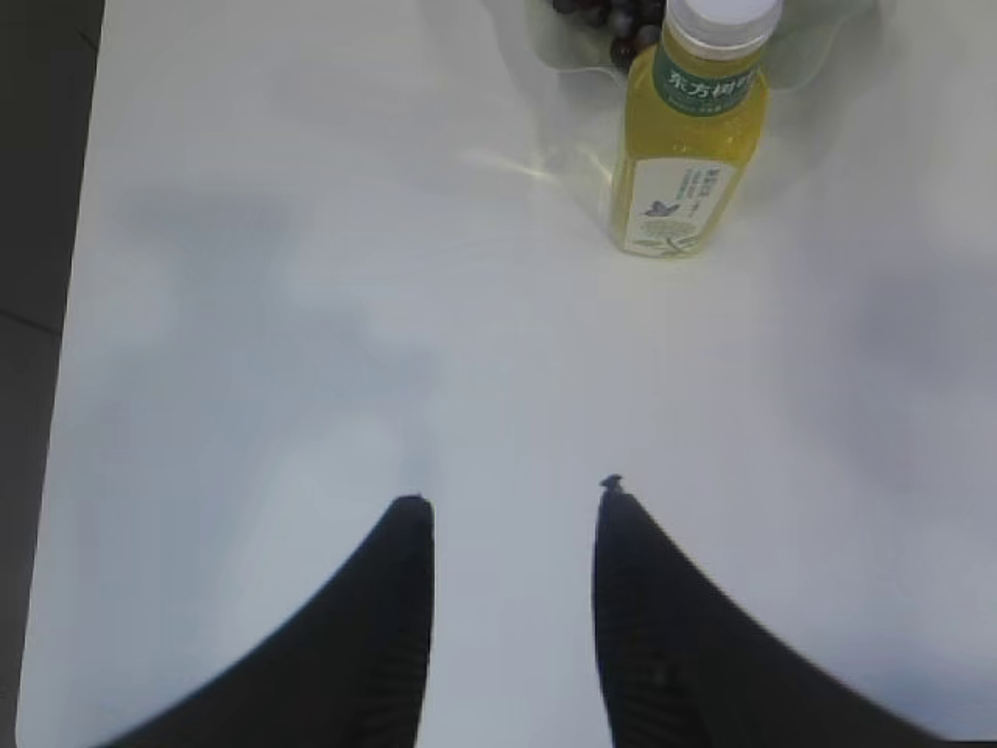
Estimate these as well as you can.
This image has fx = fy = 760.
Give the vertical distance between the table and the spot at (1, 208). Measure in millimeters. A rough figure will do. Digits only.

19

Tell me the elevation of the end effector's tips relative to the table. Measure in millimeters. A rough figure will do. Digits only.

316

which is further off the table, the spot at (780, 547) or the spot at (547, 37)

spot at (547, 37)

